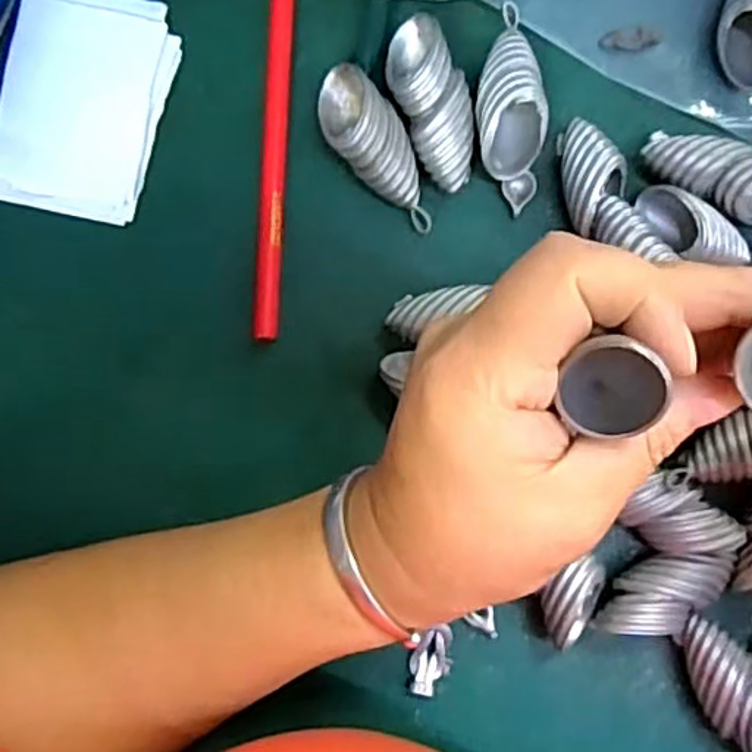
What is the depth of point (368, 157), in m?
0.301
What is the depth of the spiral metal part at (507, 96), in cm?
32.1
